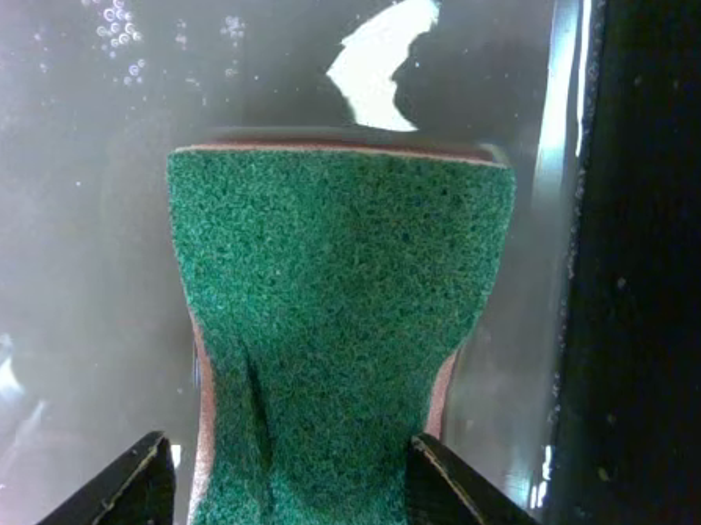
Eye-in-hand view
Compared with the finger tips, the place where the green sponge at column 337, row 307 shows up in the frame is higher.
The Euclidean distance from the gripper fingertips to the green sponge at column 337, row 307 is 3.2 centimeters.
